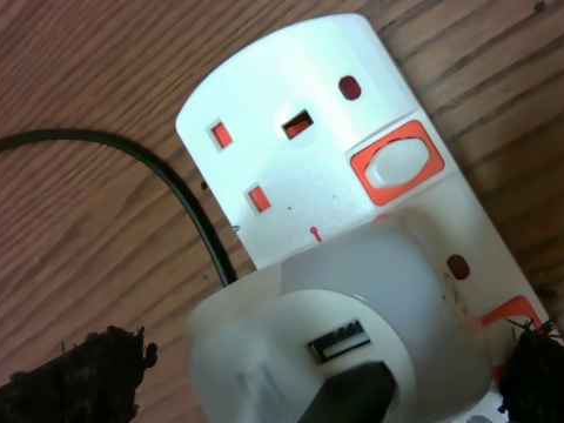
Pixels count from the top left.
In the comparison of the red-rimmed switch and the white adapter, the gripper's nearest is the white adapter.
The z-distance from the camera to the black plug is 2.7 in.
